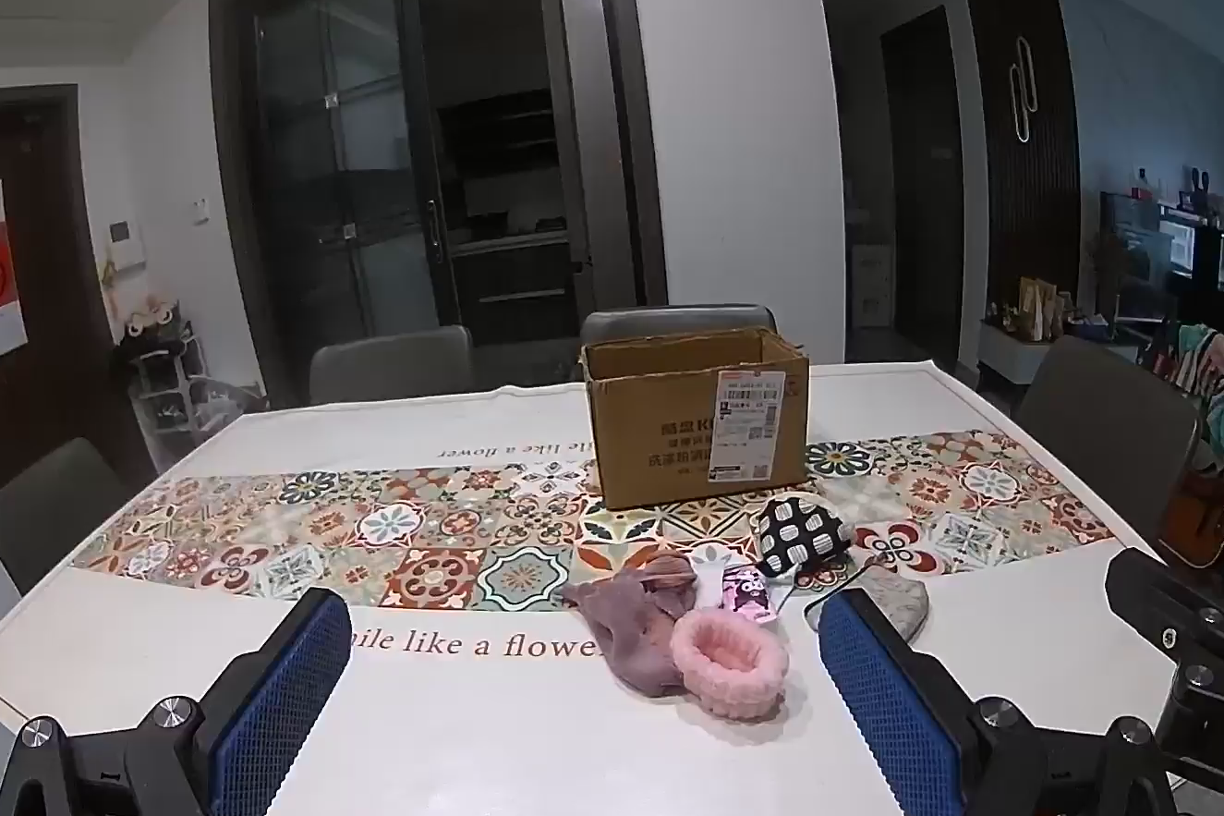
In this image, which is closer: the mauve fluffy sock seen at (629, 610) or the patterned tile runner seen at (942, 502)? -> the mauve fluffy sock
